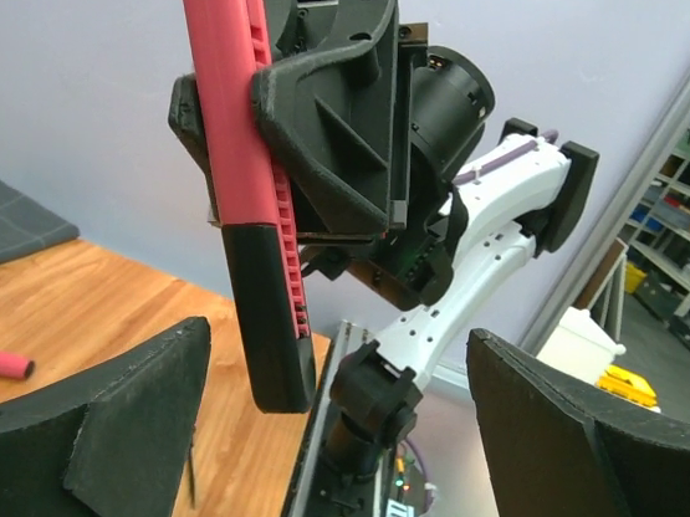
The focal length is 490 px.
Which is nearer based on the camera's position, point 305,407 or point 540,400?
point 540,400

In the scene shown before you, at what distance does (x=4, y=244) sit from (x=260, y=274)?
67.2 cm

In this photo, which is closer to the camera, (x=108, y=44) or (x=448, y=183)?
(x=448, y=183)

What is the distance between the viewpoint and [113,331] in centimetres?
59.6

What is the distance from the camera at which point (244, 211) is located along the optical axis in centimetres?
11.7

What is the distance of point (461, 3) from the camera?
62.9 centimetres

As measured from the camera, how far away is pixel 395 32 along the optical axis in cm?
19.0

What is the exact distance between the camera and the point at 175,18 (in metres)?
0.69

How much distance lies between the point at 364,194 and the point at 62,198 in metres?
0.80

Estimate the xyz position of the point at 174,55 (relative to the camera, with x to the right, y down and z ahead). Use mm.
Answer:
(-246, -294, 703)

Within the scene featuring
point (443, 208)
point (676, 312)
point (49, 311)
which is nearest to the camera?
point (443, 208)

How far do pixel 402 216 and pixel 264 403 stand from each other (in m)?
0.09

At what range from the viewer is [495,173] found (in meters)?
0.41

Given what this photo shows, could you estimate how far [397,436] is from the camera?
1.510 ft

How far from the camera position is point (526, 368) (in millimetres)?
107

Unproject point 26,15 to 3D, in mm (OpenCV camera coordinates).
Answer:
(-465, -355, 707)

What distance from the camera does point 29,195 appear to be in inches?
31.78

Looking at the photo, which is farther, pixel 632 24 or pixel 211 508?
pixel 632 24

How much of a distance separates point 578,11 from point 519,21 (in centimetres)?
7.3

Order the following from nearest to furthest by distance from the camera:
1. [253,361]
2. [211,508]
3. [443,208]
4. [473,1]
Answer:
[253,361] < [443,208] < [211,508] < [473,1]

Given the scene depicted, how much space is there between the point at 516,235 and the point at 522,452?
16.56 inches

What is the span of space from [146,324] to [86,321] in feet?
0.23

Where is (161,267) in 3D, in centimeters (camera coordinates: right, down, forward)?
(-31.3, 1.6, 82.1)
